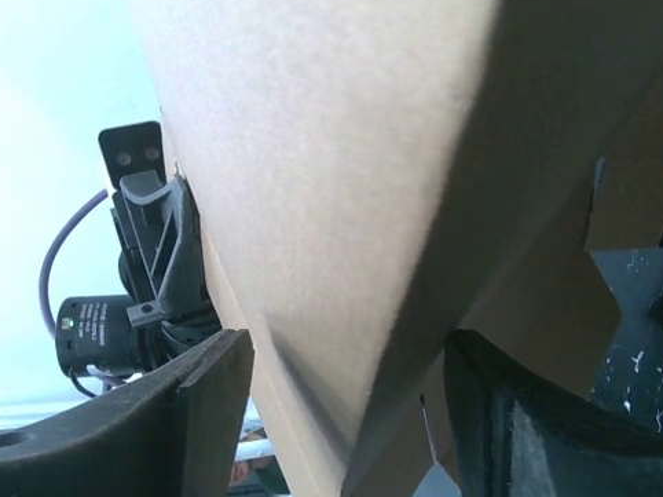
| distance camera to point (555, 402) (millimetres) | 84 |
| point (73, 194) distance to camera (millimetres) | 780 |
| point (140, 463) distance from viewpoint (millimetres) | 85 |
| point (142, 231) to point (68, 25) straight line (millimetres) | 489 |
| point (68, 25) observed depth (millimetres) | 677 |
